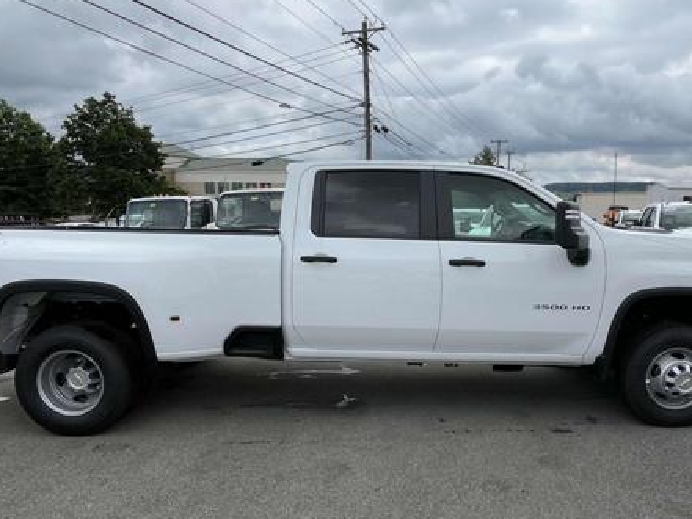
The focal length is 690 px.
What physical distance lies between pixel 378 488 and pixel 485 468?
75cm

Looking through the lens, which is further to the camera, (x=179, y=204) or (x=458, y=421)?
(x=179, y=204)

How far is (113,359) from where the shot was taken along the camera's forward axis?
16.6 ft

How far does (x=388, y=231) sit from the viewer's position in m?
5.03

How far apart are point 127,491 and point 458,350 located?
2414 millimetres

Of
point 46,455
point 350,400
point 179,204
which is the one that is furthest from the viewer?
point 179,204

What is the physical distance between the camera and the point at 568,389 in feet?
20.0

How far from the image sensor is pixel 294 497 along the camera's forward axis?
394 cm

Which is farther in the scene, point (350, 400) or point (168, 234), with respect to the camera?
point (350, 400)

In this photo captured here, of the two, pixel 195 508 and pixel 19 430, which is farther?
pixel 19 430

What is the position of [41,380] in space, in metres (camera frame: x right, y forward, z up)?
(-2.23, 5.16, -0.89)

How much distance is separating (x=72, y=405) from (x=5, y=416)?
0.98 m

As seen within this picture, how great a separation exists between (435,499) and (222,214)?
32.3 feet

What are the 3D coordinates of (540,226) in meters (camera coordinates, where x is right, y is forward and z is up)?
(1.42, 4.94, 0.24)

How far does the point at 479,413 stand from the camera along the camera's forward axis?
5487 millimetres

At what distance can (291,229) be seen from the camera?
507 centimetres

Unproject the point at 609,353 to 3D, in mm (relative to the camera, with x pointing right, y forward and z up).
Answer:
(1942, 4902, -693)

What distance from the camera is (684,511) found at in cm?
359

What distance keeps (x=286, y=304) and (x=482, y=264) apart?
4.74 ft

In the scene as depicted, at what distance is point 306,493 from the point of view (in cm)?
400

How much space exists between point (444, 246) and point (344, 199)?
2.74ft

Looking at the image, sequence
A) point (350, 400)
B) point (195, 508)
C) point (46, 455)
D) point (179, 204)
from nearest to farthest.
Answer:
point (195, 508), point (46, 455), point (350, 400), point (179, 204)

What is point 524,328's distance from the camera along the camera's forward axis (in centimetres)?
489
